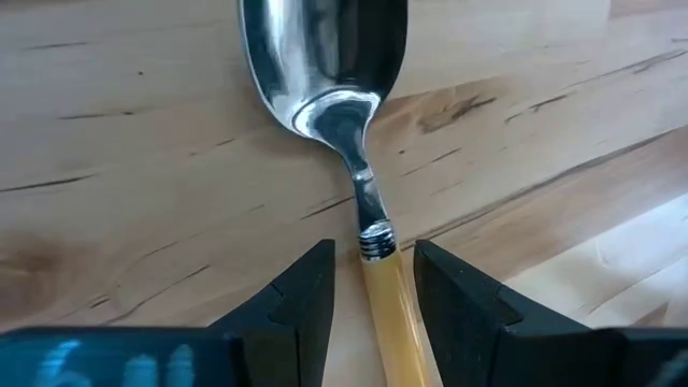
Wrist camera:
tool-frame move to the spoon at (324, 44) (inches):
0.6 left; 2.4 up; 0.2 back
